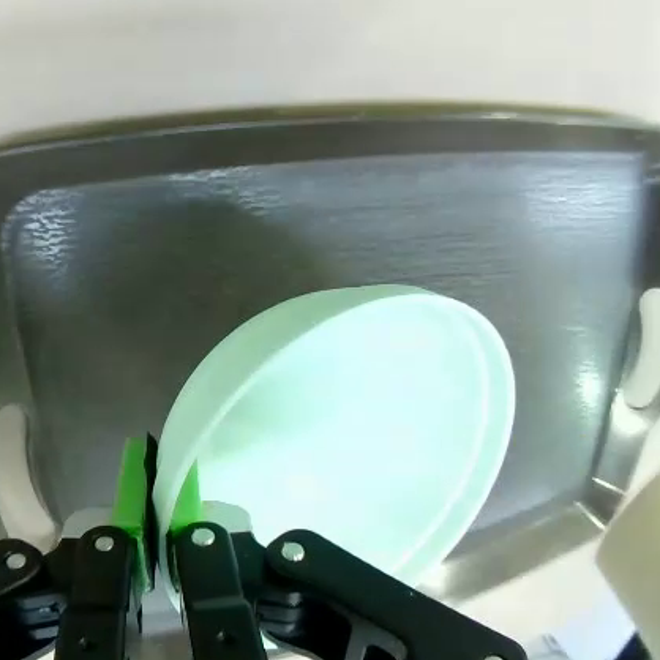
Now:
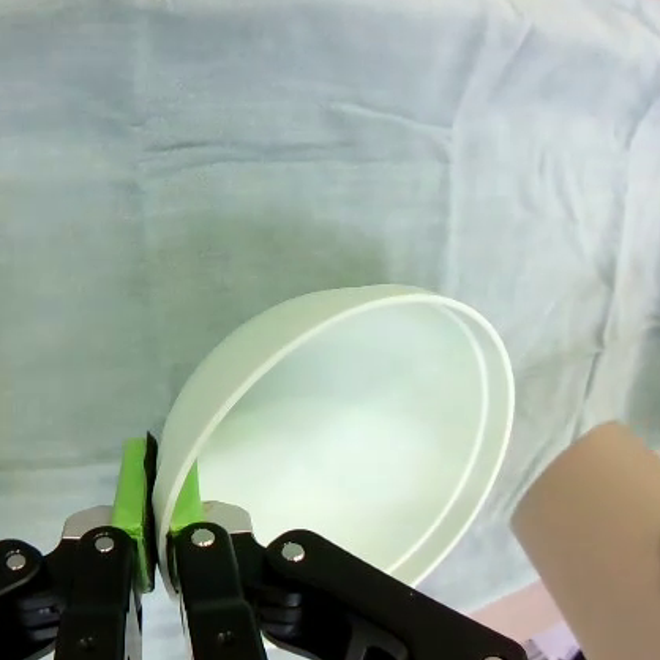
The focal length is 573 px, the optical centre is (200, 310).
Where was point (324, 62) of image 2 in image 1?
[313, 165]
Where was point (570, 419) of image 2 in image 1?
[550, 436]
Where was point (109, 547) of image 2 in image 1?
on the gripper
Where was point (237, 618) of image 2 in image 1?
on the gripper
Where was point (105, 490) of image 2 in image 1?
hidden
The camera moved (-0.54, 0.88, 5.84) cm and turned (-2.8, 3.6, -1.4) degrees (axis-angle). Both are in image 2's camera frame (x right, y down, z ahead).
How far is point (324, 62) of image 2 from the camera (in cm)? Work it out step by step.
In image 1: (313, 165)
Lens distortion: too large to triangulate
Depth by eye ≈ 16.5 cm
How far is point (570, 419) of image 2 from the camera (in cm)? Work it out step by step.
In image 1: (550, 436)
Lens distortion: too large to triangulate
Depth by eye ≈ 26.3 cm
